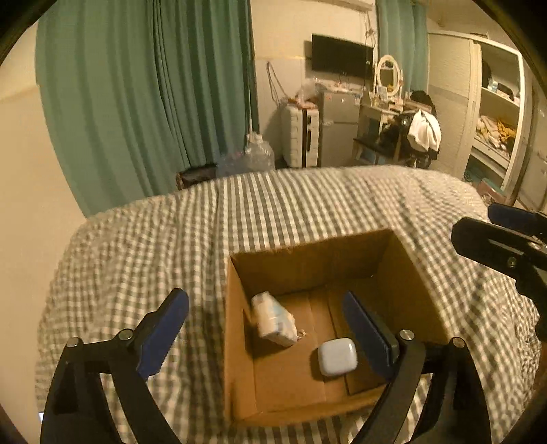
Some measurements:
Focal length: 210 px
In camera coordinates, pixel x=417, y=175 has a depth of 1.7 ft.
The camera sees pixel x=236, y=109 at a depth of 6.0 ft.
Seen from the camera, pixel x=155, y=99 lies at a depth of 4.4 ft.
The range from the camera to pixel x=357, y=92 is 5.6 ft.
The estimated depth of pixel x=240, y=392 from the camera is 0.5 ft.
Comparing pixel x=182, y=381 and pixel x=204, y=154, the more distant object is pixel x=204, y=154.
